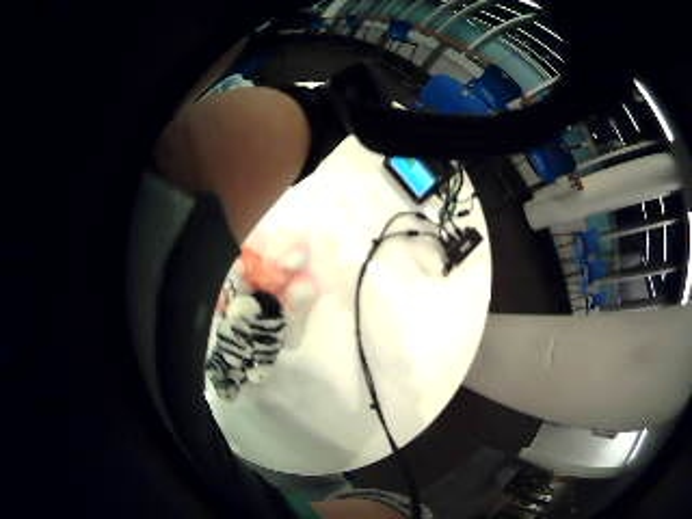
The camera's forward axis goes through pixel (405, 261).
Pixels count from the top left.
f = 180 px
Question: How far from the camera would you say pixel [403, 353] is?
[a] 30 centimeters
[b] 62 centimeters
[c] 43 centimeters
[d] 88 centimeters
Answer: [a] 30 centimeters

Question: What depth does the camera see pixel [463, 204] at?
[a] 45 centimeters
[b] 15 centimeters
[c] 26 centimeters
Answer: [a] 45 centimeters

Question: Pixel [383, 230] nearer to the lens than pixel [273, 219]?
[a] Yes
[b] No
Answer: [b] No

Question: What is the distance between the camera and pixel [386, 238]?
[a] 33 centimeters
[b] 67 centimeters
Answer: [a] 33 centimeters

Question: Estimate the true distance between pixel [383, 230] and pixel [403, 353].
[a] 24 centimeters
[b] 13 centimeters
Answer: [a] 24 centimeters

